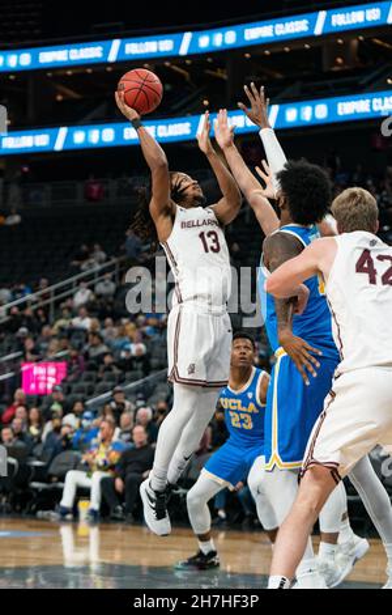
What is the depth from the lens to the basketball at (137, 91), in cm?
648.8
